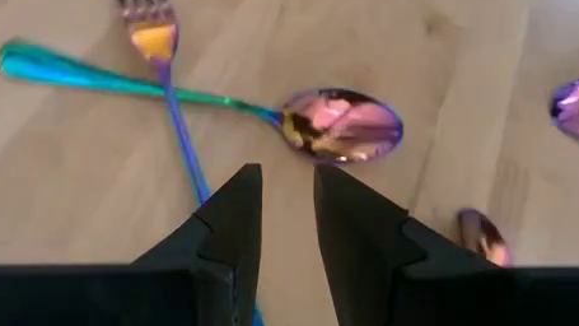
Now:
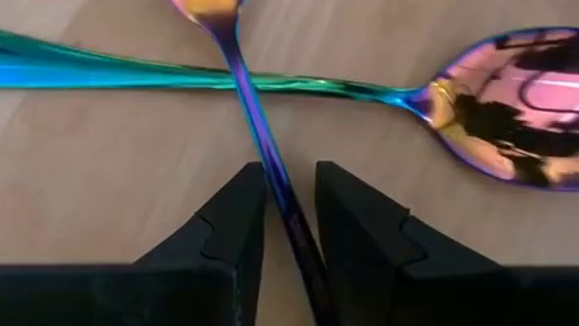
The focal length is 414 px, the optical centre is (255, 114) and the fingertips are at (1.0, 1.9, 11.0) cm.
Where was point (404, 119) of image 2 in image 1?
[267, 126]
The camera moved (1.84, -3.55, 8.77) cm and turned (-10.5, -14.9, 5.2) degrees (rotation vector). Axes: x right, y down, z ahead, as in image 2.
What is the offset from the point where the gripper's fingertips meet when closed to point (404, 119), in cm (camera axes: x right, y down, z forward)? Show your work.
Match in image 1: (267, 126)
Lens distortion: small
Corrected for the turn = (267, 126) rotated by (10.5, 14.9, -5.2) degrees = (377, 42)
Parallax in y = 42 - 119 = -77 px
Pixels from centre = 42 - 114 = -72 px
Depth = (focal length × move down - pixels from centre × move ahead) / parallax = (414 × (-3.55) - (-72) × 8.77) / (-77) = (-1469.7 - (-631.44)) / (-77) = -838.26 / (-77) = 10.9 cm
Right of the camera = (x - centre x) × depth / focal length = (404 - 255) × 10.9 / 414 = 3.9 cm
Down from the camera = (y - centre y) × depth / focal length = (119 - 114) × 10.9 / 414 = 0.1 cm
Offset = (right, down, depth) - fingertips = (3.9, 0.1, 10.9) - (1.0, 1.9, 11.0) = (2.9, -1.8, -0.1) cm
If I closed now, would that point be between the fingertips? maybe
